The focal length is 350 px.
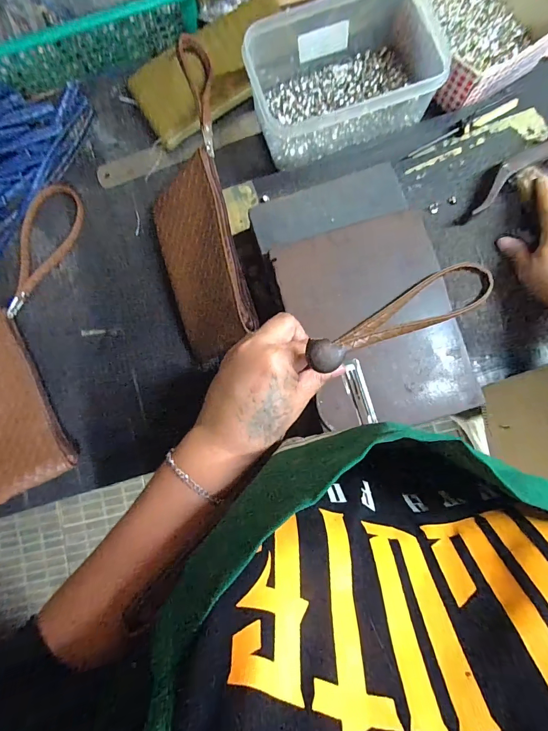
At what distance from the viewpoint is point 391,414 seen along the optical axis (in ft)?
0.944

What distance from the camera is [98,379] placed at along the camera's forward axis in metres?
0.416

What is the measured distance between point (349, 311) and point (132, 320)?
0.865ft

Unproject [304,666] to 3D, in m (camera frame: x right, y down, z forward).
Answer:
(0.011, 0.107, 0.126)

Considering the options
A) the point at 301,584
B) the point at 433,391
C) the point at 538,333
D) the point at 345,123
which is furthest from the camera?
the point at 345,123

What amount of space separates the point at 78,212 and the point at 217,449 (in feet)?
1.239

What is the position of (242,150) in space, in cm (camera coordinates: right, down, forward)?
(-4.0, -27.1, 44.5)

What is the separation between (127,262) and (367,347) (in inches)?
12.17

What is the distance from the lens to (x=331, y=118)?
42.3 centimetres

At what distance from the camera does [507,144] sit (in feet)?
1.306

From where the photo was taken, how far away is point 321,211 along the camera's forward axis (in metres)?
0.323

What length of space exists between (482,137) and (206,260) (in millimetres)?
341

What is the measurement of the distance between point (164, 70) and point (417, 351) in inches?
17.52

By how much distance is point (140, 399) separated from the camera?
1.357ft

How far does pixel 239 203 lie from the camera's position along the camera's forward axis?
40.4 centimetres

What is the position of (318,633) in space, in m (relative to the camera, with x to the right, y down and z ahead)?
(0.017, 0.103, 0.135)

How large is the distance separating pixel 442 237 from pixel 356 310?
0.586ft

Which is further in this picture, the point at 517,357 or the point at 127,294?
the point at 127,294

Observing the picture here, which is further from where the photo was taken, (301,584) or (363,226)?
(363,226)

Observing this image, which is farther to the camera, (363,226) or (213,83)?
(213,83)

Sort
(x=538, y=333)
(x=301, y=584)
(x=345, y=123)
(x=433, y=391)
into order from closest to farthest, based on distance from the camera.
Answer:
1. (x=301, y=584)
2. (x=433, y=391)
3. (x=538, y=333)
4. (x=345, y=123)

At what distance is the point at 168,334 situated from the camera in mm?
420

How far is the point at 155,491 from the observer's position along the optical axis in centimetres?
23.0
